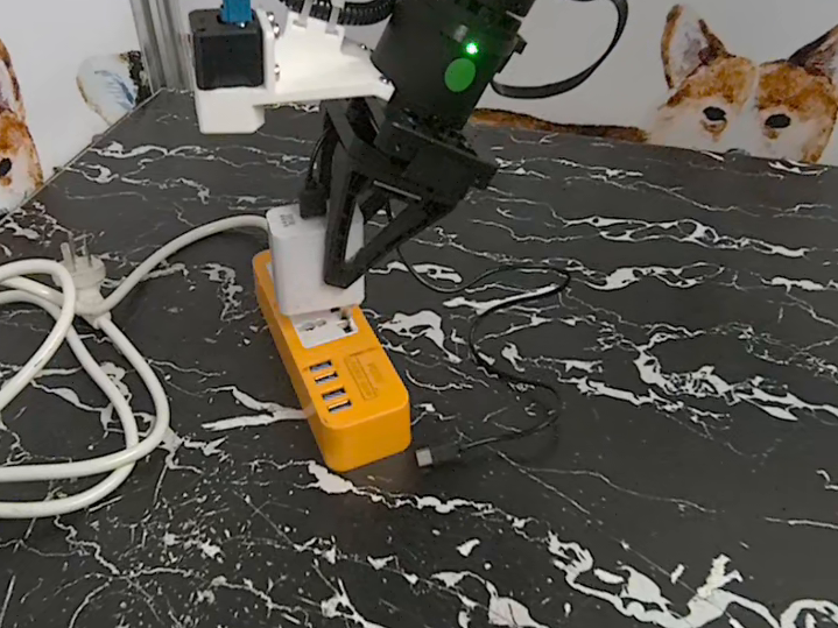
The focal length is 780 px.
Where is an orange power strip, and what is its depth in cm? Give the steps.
Pixel: (347, 383)
Edge pixels: (288, 371), (373, 334)
Size in pixels = √((373 - 288)² + (371 - 334)²) = 93 px
Physical size ≈ 5.1 cm
Depth = focal length · physical size / size in pixels = 780 · 5.1 / 93 = 42.8 cm
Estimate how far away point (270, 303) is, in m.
0.476
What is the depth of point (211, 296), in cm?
53.9
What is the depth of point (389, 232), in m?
0.402
